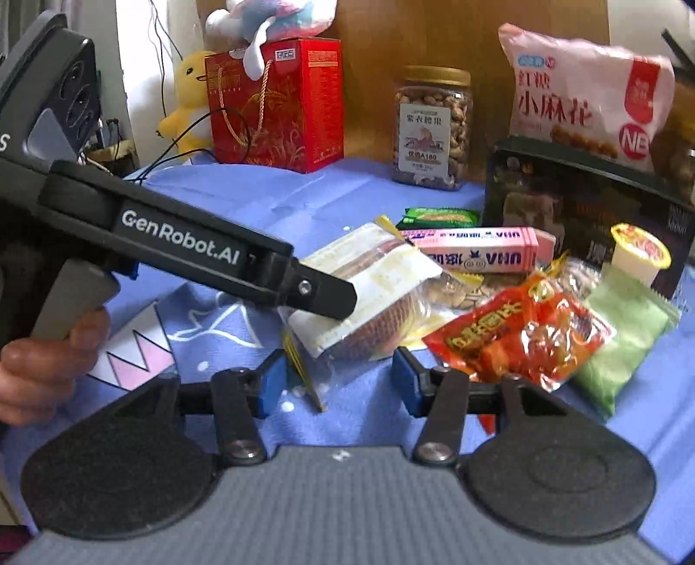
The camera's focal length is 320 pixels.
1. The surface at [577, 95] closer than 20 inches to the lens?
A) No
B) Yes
B
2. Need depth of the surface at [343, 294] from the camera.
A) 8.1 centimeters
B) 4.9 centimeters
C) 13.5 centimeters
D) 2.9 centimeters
C
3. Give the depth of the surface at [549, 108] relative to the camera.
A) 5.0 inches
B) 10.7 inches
B
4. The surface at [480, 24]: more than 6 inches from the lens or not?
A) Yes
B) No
A
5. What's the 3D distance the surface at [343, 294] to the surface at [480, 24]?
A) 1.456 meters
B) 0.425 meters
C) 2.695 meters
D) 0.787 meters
B
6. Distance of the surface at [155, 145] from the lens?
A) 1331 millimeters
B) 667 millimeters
B
